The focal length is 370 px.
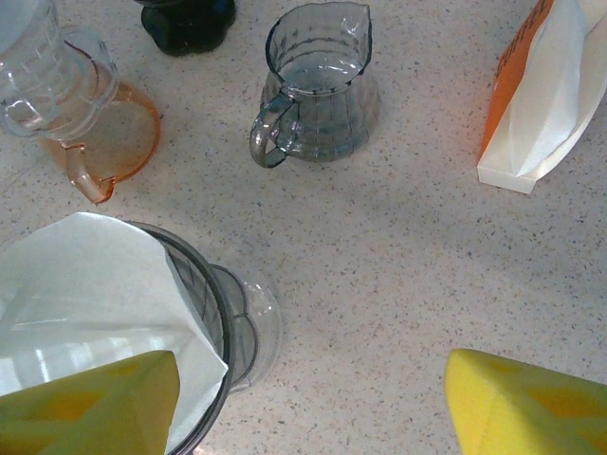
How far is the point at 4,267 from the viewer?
14.8cm

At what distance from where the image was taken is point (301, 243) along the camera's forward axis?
330 millimetres

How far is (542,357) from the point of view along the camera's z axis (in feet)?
0.974

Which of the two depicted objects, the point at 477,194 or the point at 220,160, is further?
the point at 220,160

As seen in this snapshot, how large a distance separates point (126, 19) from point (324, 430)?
450 millimetres

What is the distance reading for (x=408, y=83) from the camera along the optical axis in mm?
358

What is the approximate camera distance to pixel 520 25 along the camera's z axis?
36.5 centimetres

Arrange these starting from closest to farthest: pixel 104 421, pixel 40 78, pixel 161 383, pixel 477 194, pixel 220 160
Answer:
pixel 104 421 < pixel 161 383 < pixel 40 78 < pixel 477 194 < pixel 220 160

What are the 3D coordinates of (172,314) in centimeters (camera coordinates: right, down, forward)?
(-5.3, 3.3, 14.6)

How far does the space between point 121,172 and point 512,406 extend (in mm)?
365

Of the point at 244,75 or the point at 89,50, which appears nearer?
the point at 89,50

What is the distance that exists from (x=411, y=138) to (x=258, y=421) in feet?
0.919

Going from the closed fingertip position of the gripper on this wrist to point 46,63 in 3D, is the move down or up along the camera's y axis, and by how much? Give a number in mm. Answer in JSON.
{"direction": "up", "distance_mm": 138}

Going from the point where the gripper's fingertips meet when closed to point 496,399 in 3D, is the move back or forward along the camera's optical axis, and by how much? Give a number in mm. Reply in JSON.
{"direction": "back", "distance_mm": 24}

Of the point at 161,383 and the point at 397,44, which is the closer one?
the point at 161,383

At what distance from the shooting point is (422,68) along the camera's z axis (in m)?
0.360

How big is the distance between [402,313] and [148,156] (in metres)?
0.274

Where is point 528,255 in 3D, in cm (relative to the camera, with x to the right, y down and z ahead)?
(19.2, 2.1, 31.5)

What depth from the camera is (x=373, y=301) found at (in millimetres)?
315

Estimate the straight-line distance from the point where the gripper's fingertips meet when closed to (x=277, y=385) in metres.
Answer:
0.232

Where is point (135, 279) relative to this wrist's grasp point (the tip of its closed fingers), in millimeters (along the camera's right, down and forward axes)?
(-70, -15, 57)

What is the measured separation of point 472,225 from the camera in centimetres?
32.4

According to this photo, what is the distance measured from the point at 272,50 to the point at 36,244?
7.93 inches

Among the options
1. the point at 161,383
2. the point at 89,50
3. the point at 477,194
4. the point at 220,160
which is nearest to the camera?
the point at 161,383

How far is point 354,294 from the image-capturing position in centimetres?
31.7

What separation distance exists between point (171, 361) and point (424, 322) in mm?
259

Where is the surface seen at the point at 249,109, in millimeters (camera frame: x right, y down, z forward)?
(-54, -119, 362)
